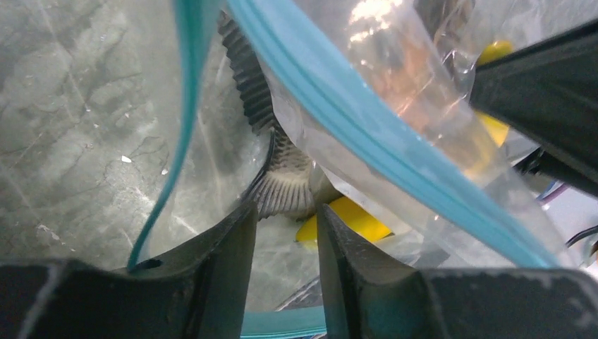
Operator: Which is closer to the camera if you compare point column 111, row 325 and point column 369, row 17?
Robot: point column 111, row 325
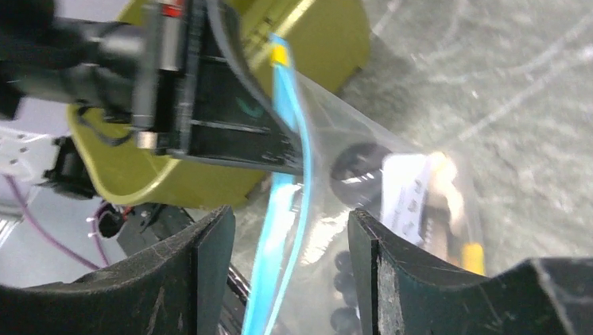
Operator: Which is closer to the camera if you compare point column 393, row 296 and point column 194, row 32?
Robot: point column 393, row 296
